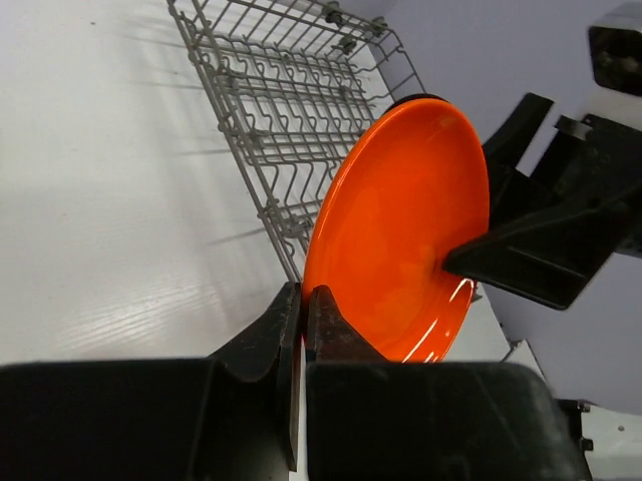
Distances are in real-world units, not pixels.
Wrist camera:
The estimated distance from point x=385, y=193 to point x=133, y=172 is 0.281 metres.
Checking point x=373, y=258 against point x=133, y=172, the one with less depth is point x=373, y=258.
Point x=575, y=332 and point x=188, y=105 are 0.743 metres apart.
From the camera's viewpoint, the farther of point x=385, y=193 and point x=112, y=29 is point x=112, y=29.
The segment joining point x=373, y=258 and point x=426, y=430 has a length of 0.155 metres.
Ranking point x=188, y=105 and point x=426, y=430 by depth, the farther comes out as point x=188, y=105.
